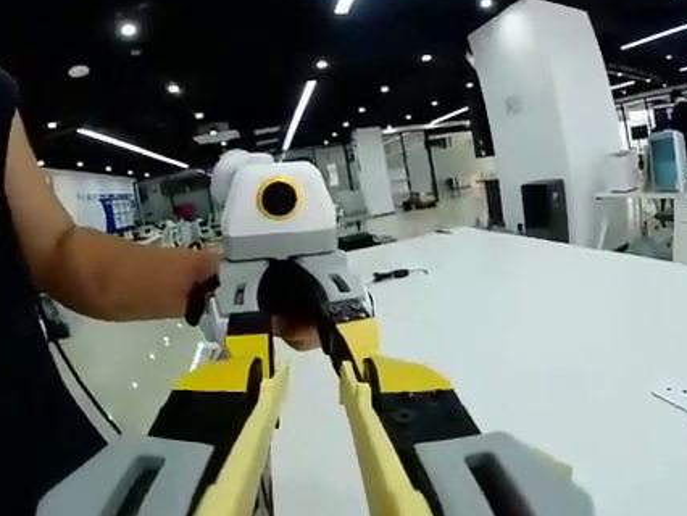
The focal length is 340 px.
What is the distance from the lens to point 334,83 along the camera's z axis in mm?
4271

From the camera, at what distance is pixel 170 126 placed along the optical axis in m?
4.562

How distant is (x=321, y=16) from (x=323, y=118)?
2.634 meters

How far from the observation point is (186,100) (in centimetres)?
392.4

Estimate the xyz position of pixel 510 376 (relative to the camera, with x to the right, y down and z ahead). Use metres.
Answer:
(0.310, 0.227, 0.555)

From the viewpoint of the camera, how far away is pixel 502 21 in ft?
7.945

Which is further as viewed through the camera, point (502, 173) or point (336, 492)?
point (502, 173)

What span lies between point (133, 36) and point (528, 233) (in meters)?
3.978

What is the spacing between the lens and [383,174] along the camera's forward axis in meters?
5.197

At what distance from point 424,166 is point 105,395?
5161 mm

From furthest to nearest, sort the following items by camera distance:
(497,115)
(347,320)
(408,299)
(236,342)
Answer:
(497,115) > (408,299) > (347,320) > (236,342)

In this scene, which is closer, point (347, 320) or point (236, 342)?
point (236, 342)

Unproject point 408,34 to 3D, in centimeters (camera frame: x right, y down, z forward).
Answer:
(77.3, -240.6, 311.1)

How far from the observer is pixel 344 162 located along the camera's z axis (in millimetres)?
5265

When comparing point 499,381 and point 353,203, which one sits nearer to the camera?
point 499,381

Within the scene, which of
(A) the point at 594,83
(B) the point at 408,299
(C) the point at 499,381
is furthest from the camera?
(A) the point at 594,83

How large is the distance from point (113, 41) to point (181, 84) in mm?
1335

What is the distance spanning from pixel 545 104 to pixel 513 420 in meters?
2.857

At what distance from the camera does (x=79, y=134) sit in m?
3.803

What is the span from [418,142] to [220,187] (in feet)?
17.575

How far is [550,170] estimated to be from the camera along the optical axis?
2.532 m

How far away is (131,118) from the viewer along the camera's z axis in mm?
3927

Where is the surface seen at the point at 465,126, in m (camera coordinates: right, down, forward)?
(2.005, -2.051, 4.966)
